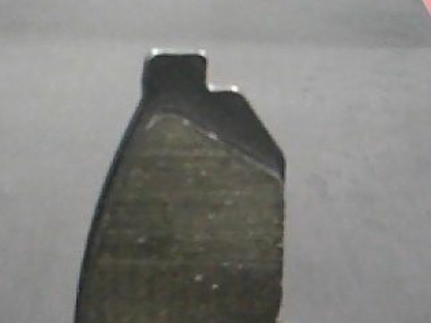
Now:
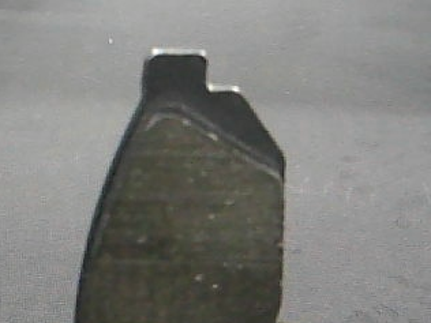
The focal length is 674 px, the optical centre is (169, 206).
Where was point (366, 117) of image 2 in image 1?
[326, 50]
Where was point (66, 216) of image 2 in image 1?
[84, 116]
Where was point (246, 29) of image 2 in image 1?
out of view
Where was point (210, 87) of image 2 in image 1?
on the gripper
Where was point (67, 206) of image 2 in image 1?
[85, 110]
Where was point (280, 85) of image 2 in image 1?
[255, 27]
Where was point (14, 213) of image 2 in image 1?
[43, 115]
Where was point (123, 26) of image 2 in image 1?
out of view
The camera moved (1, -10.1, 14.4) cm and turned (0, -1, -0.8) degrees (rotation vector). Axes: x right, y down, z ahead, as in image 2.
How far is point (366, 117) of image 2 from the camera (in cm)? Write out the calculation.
Same point in image 1: (326, 50)
Lens distortion: small
With the camera's turn undone = (326, 50) rotated by (0, 1, 0.8) degrees = (341, 52)
Parallax in y = 52 - 117 = -65 px
Pixels from centre = 52 - 206 = -154 px
Depth = (focal length · move down - pixels from centre · move ahead) / parallax = (674 · (-10.1) - (-154) · 14.4) / (-65) = (-6807.4 - (-2217.6)) / (-65) = -4589.8 / (-65) = 70.6 cm
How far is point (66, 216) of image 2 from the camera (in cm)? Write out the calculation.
Same point in image 1: (84, 116)
Lens distortion: small
With the camera's turn undone = (84, 116) rotated by (0, 1, 0.8) degrees = (97, 115)
Parallax in y = 115 - 216 = -101 px
Pixels from centre = 115 - 206 = -91 px
Depth = (focal length · move down - pixels from centre · move ahead) / parallax = (674 · (-10.1) - (-91) · 14.4) / (-101) = (-6807.4 - (-1310.4)) / (-101) = -5497 / (-101) = 54.4 cm
